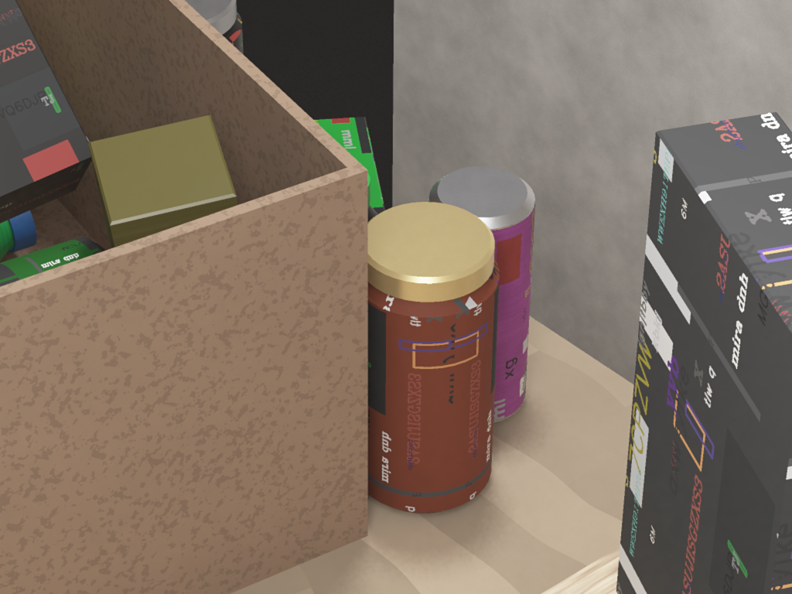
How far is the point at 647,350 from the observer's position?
0.678 m

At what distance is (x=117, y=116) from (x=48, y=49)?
0.086 metres

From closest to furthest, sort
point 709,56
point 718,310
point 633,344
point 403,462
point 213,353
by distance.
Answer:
point 718,310
point 213,353
point 403,462
point 709,56
point 633,344

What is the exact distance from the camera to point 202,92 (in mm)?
1192

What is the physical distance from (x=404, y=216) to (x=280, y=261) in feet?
0.363

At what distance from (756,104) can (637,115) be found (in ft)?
0.393

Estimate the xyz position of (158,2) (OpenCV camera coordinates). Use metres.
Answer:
(-0.118, -0.146, 1.203)

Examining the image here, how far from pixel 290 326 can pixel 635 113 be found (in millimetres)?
670

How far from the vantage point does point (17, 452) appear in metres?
1.051

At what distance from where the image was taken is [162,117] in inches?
49.14

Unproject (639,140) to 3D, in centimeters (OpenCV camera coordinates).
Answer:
(17.3, -11.1, 172.7)

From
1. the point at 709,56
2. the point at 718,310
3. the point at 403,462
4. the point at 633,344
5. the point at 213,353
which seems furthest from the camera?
the point at 633,344

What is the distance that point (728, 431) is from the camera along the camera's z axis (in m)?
0.626

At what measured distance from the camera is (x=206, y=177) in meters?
1.086

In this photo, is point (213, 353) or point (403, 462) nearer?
point (213, 353)

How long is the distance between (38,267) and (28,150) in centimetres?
7.2

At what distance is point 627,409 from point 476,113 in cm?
61.0

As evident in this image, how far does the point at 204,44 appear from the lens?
1.170 meters

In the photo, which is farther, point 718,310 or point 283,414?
point 283,414

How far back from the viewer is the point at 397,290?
3.729 ft

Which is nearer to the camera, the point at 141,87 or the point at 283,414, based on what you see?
the point at 283,414

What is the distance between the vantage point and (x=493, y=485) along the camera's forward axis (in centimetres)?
123.9

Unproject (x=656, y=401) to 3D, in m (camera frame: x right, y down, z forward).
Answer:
(0.072, 0.029, 0.678)
